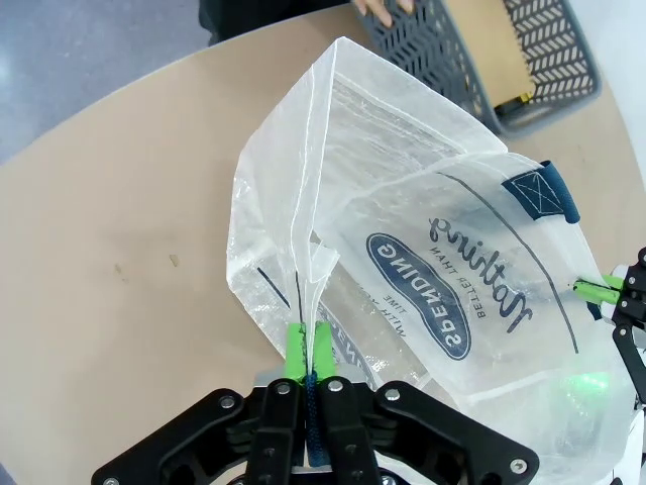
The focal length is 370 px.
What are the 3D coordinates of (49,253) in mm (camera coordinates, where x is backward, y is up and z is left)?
(-309, -6, 286)

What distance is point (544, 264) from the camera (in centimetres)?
22.0

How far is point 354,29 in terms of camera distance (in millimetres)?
389

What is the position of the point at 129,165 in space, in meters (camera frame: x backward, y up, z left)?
(-0.332, 0.084, 0.197)

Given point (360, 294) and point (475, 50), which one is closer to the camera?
point (360, 294)

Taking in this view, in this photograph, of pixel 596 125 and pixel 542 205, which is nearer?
pixel 542 205

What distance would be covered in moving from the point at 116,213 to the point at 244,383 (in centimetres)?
21.9

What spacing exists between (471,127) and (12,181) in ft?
1.432

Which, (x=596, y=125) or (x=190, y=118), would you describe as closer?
(x=190, y=118)

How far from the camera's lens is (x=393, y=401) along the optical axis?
9.5cm

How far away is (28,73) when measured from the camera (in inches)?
40.50

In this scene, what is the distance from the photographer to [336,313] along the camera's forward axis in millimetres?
386

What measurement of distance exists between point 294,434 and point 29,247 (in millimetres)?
380

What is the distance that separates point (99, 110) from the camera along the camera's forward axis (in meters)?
0.322

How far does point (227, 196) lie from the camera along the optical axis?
35.8 cm

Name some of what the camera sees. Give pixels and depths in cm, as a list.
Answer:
- dark grey lattice basket (483, 52): 43.5 cm

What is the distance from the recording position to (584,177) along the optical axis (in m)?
0.492

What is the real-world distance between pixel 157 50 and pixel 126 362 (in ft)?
4.222
